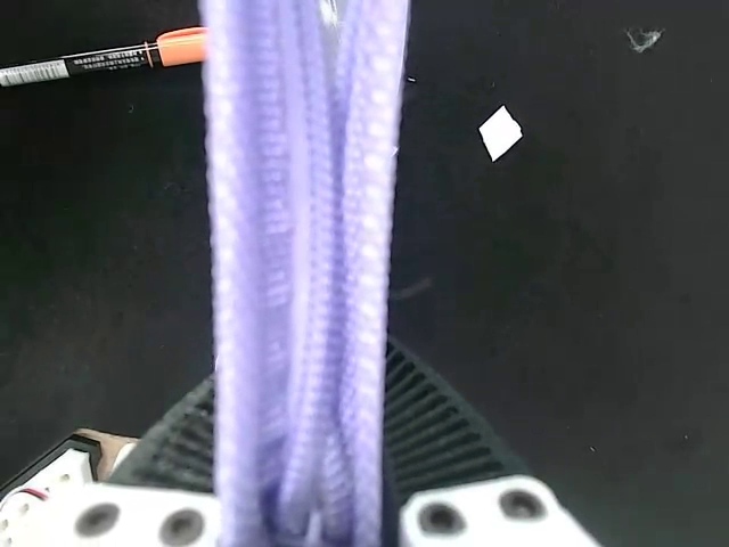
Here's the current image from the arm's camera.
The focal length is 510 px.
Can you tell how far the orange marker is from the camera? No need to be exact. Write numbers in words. Twenty-five centimetres
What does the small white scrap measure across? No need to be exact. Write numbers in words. Two centimetres
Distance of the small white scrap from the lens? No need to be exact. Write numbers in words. Thirty centimetres
